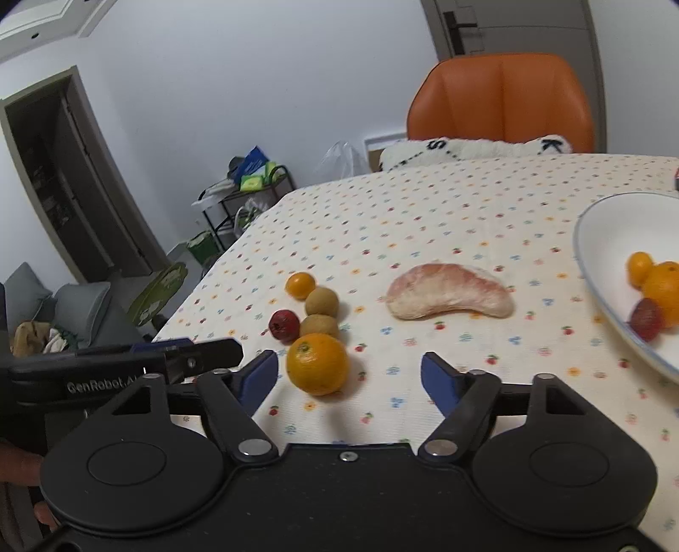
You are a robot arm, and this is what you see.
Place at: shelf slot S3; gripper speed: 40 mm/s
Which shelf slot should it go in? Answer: It should go in shelf slot S3.
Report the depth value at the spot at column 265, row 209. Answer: About 1753 mm
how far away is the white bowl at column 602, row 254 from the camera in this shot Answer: About 175 mm
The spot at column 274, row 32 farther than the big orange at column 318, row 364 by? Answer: About 1109 mm
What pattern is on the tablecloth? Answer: Small colourful fruit-like motifs
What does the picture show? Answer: A gripper in front of a table with small fruits, a curved pinkish item and a white bowl of fruit.
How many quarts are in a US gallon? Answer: Four quarts
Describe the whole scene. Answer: A dark gripper reaches over a table covered with a patterned cloth, where several small round fruits and a pale pinkish curved item are lying. A white bowl holding more fruit sits at the right edge. Behind the table are an orange-brown chair, light walls and doors.
